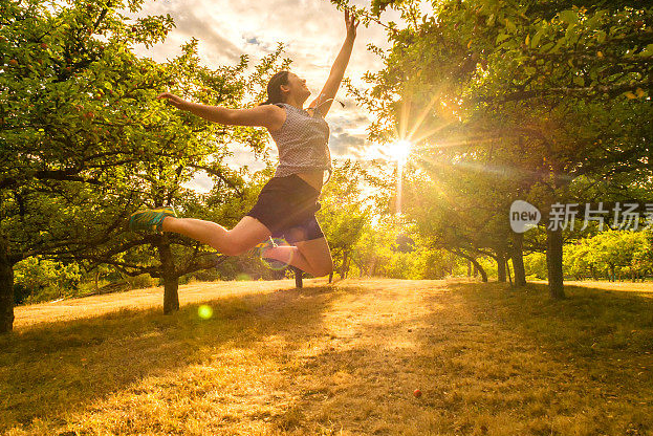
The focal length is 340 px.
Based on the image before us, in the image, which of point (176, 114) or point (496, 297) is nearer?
point (176, 114)

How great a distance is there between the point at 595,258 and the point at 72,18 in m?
51.0

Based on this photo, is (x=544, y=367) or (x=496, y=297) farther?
(x=496, y=297)

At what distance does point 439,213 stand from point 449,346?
11.8m

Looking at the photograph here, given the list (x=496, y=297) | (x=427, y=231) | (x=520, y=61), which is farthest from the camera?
(x=427, y=231)

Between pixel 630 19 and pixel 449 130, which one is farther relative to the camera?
pixel 449 130

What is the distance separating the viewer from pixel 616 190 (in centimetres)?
1189

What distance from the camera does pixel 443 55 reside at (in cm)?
504

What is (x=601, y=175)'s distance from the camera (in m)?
9.58

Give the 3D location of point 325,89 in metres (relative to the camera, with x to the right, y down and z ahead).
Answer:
(-0.01, -1.69, 4.52)

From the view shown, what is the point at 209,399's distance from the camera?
5.49 meters

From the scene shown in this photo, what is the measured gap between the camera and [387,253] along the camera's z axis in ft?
200

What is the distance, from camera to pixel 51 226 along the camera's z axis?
11.5 metres

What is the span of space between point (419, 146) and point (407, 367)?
472 cm

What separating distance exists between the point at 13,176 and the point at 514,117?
9.68 metres

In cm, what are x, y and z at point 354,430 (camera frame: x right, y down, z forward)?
(37, 274, 448)

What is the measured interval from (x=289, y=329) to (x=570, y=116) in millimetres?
9083

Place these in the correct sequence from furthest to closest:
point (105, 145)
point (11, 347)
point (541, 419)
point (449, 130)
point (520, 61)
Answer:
point (11, 347) > point (105, 145) > point (449, 130) > point (541, 419) > point (520, 61)

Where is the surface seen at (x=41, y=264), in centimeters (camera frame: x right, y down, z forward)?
(-1656, 270, 1982)

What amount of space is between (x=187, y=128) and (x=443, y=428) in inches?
334

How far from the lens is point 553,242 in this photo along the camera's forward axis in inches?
533

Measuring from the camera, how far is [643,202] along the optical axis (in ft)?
25.0

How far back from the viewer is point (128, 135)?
728 cm
